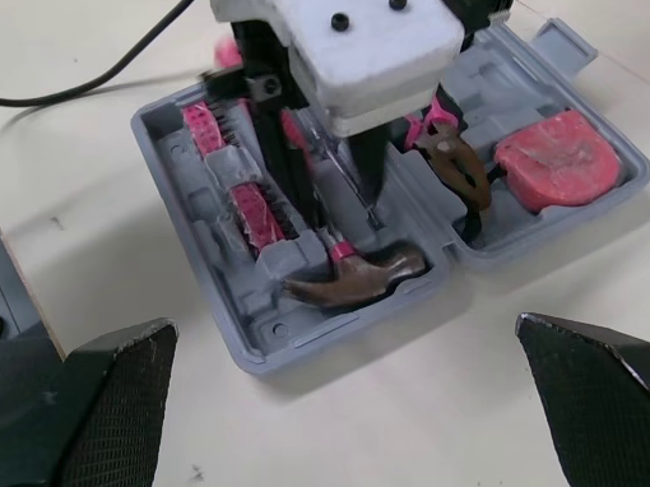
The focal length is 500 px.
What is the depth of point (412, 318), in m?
0.261
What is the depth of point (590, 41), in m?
0.334
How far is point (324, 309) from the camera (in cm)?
25.9
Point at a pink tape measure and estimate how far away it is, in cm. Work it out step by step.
Pixel: (557, 158)
Edge pixels: (513, 190), (603, 137)
Size in the image = √((603 - 513)² + (190 - 137)²) = 104 px
Real size ≈ 5.9 cm
Distance = focal length · real size / size in the image = 500 · 5.9 / 104 = 28.4 cm
